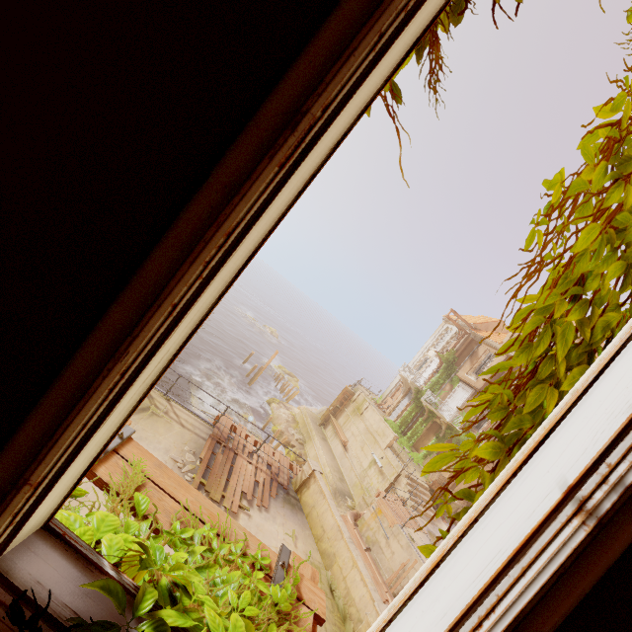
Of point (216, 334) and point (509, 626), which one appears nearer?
point (509, 626)

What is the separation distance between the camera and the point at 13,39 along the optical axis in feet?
2.66

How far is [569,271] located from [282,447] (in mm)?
31782

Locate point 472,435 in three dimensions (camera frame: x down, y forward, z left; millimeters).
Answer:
(560, 1476, -731)

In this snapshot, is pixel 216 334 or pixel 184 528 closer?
pixel 184 528

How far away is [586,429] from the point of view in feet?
2.86

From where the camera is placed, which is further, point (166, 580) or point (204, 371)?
point (204, 371)

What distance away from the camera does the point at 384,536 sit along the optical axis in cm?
1766

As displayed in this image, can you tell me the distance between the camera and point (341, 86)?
76 cm

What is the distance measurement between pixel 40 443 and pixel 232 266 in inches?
25.6

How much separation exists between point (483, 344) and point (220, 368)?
2950 centimetres

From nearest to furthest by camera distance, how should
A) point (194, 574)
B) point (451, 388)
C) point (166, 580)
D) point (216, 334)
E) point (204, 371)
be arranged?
point (166, 580), point (194, 574), point (451, 388), point (204, 371), point (216, 334)

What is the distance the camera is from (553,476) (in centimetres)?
86

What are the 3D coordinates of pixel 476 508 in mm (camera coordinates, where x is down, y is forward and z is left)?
(680, 1119, -568)

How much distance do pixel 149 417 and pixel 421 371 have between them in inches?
1175

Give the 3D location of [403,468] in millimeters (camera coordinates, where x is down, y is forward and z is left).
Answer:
(11210, 23219, -6421)

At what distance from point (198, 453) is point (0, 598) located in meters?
10.8

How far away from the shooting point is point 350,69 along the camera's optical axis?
0.74 metres

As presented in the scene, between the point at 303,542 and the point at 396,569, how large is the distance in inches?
377

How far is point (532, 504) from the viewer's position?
0.86 m

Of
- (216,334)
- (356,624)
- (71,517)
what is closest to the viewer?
(71,517)

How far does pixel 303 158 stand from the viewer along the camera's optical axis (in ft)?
2.60

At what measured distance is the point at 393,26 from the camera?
2.50 ft
